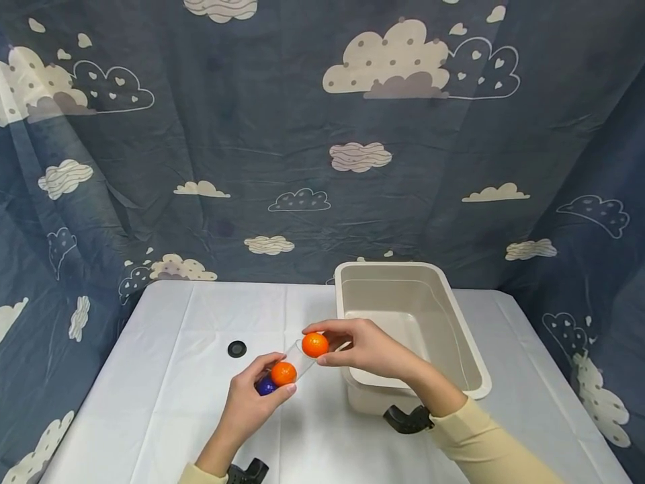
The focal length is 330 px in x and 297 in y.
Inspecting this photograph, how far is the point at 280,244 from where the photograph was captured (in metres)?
0.81

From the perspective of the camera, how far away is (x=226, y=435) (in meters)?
0.44

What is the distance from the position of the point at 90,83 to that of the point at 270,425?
761 millimetres

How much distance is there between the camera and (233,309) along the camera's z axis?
2.716ft

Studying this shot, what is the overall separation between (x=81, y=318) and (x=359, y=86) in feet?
2.39

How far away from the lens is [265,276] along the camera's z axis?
2.943 feet

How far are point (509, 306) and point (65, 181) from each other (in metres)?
1.05

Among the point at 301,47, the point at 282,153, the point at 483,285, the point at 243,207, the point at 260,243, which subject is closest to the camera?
the point at 301,47

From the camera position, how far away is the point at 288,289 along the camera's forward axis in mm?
913

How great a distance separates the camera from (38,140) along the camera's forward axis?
0.50 m

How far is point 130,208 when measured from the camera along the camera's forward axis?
0.68m

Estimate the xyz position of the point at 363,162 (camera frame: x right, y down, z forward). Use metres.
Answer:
(0.077, -0.176, 0.665)

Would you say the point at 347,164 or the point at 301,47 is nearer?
the point at 301,47

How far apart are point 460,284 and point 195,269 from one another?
70.0cm

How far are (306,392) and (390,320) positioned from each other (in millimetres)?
278

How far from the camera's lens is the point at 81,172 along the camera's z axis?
0.60 meters

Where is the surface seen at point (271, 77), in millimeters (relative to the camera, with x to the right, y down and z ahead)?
(-85, -300, 528)

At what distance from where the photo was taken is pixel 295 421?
62.4 centimetres

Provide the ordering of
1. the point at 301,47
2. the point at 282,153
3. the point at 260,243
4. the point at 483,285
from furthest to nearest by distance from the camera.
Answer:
the point at 483,285
the point at 260,243
the point at 282,153
the point at 301,47

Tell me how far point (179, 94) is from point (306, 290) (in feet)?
2.02

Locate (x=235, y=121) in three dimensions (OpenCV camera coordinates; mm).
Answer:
(-161, -249, 584)

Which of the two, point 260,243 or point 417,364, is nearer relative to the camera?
point 417,364

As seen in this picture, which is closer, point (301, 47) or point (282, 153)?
point (301, 47)
